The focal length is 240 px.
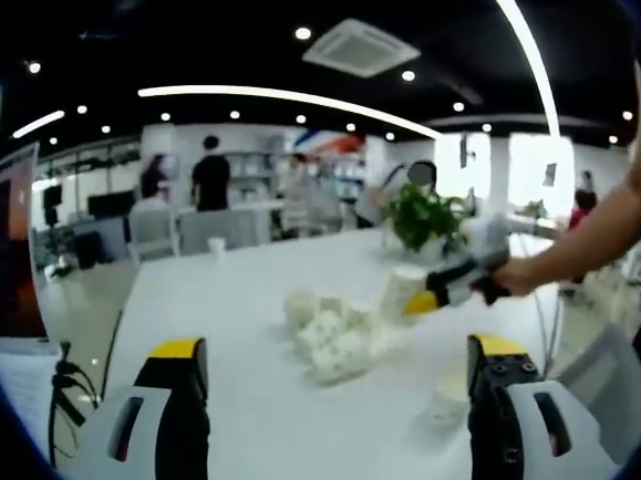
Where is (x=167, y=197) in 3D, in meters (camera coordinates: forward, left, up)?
(2.480, 1.926, 0.529)

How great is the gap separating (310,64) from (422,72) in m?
1.703

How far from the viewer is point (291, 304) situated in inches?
17.85

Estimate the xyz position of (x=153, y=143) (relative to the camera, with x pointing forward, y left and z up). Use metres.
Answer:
(3.637, 3.459, 1.965)

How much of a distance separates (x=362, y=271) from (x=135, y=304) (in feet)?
2.515

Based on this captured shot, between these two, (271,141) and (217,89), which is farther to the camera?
(271,141)

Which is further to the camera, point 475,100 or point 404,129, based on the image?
point 404,129

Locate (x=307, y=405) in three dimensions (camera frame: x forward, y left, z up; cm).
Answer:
(29.0, 2.3, -24.7)

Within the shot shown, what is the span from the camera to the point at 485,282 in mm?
272

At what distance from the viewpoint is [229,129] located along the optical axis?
14.845 feet

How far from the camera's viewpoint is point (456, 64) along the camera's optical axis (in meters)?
2.170

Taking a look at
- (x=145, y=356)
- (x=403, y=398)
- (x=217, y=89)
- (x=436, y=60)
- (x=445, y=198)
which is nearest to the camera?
(x=403, y=398)

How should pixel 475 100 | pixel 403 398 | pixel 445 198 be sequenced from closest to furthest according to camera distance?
1. pixel 403 398
2. pixel 445 198
3. pixel 475 100

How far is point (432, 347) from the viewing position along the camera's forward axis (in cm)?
40.1

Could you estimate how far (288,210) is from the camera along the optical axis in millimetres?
2958

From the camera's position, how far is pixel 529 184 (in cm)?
352.8

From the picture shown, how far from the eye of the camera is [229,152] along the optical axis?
4571 mm

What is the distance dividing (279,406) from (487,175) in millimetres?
6079

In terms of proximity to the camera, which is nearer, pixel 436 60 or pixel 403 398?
pixel 403 398

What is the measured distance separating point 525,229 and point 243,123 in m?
5.657

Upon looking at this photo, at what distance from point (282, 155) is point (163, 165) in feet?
10.940

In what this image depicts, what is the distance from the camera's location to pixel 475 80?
242.8 centimetres

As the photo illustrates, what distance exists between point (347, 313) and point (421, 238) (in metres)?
0.539
